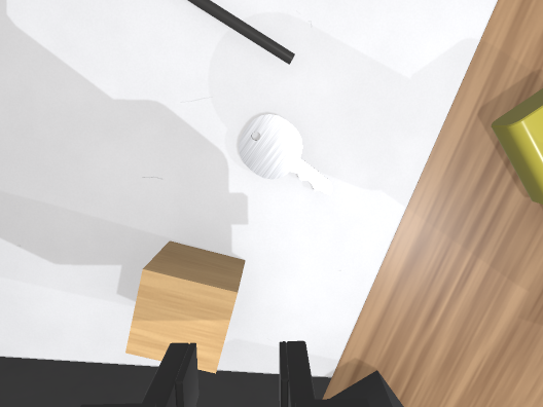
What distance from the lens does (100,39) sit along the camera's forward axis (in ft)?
0.55

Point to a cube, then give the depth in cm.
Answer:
(185, 303), 14.9 cm

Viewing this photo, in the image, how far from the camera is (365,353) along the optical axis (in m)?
0.19

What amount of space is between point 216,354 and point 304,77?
0.403ft

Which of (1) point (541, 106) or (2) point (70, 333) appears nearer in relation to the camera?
(1) point (541, 106)

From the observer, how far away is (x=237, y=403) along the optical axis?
2.147 feet

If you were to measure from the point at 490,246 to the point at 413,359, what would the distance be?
0.231ft

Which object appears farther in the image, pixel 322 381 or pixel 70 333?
pixel 322 381

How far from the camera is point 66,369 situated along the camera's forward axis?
28.16 inches

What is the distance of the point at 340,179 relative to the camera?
176 mm

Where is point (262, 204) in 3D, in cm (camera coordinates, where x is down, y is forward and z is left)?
(0.0, 17.9, 0.4)

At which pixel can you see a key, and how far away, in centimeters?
(278, 152), 17.1 centimeters

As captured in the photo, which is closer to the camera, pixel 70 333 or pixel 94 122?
pixel 94 122

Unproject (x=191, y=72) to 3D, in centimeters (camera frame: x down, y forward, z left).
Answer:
(-5.6, 16.8, 3.4)

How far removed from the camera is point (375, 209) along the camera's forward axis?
178mm

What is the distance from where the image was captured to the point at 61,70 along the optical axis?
169 millimetres

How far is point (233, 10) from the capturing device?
16.3cm

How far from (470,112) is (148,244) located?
16.1 cm

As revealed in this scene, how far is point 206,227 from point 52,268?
3.04 inches
